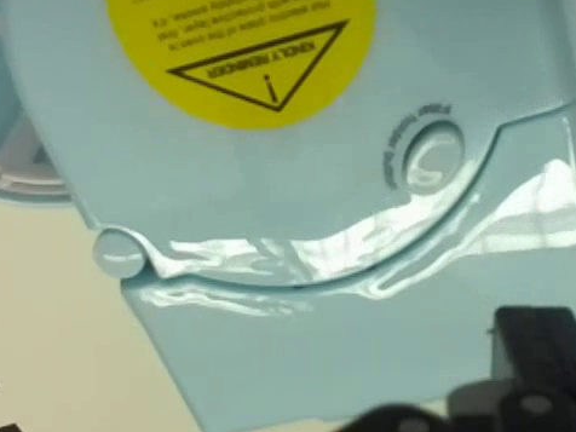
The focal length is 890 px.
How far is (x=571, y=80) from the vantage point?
0.210m

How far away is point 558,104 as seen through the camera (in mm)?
212

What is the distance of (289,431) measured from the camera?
561 mm

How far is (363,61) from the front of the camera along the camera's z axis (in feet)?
0.704

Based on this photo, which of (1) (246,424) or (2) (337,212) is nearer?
(2) (337,212)

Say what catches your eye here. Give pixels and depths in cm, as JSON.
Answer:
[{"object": "small round pale blue button", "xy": [433, 159], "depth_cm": 22.3}]

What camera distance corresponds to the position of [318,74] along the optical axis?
0.219m

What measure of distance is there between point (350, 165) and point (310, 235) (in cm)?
2.5

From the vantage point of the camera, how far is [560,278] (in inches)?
9.23

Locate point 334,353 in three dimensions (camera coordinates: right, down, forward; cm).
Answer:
(1.4, 4.1, 26.2)

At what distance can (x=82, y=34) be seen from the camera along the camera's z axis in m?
0.227

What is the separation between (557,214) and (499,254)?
19 millimetres

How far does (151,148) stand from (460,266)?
8.8cm

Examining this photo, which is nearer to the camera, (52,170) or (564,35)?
(564,35)

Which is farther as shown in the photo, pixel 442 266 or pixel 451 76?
pixel 442 266

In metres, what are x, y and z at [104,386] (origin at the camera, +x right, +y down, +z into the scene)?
(-0.115, 0.109, 0.571)

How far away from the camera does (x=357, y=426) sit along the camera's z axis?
12.1 centimetres

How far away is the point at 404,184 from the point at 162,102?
65 mm
